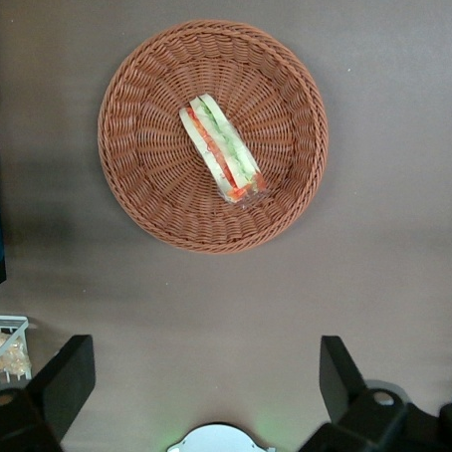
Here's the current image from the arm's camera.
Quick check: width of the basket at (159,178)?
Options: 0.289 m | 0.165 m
0.289 m
